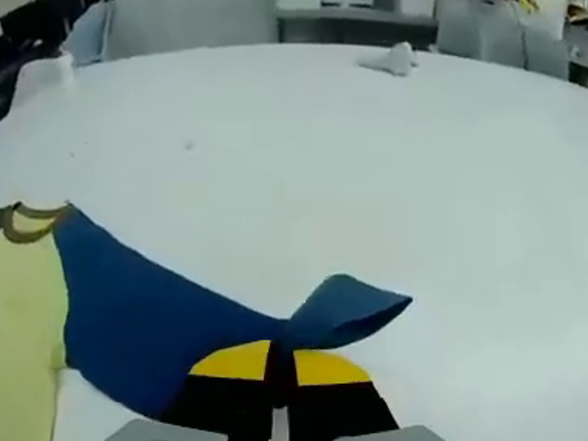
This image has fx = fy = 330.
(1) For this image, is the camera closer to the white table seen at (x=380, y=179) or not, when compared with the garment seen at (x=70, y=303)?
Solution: No.
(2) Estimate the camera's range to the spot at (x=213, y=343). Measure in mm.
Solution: 247 mm.
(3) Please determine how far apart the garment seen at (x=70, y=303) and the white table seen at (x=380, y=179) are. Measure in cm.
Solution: 37.8 cm.
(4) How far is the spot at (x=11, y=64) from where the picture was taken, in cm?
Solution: 141.4 cm.
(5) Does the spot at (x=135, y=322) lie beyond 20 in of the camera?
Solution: No.
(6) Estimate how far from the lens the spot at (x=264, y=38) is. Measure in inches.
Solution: 90.5 in.
